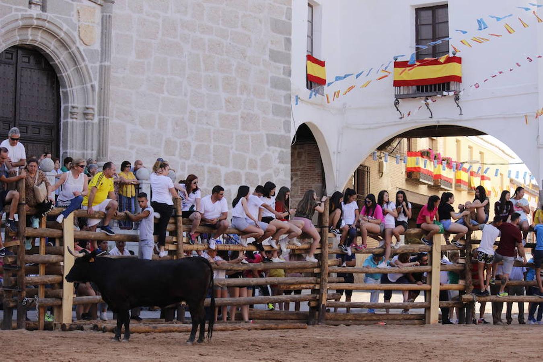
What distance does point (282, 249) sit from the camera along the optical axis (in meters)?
13.7

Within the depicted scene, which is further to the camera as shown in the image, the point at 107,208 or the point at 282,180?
the point at 282,180

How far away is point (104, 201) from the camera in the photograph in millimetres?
12078

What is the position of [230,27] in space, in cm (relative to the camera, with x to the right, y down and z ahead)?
(-81, -307, 1806)

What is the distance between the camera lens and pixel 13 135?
1252cm

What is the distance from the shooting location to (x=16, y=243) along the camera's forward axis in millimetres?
11039

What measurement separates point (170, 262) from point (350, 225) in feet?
14.9

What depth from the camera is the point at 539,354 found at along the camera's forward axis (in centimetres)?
1029

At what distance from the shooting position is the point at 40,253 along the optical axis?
37.3 ft

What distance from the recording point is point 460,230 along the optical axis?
1480 centimetres

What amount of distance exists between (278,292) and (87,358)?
19.6 feet

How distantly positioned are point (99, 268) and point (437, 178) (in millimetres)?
24910

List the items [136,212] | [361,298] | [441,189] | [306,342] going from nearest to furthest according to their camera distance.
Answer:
[306,342] → [136,212] → [361,298] → [441,189]

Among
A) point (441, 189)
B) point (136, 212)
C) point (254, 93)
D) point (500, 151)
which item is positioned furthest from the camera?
point (500, 151)

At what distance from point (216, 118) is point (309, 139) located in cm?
931

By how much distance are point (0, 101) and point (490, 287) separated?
8820 mm

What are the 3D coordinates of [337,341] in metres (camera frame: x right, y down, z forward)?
(0.81, 1.99, 11.21)

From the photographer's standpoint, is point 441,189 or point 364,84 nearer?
point 364,84

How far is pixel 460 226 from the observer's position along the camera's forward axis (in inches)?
581

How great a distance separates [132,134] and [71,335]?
626 centimetres

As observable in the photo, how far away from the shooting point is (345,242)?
1442 centimetres

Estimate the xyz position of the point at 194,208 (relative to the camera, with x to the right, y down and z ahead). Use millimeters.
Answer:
(-1154, 411, 13508)

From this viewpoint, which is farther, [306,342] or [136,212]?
[136,212]
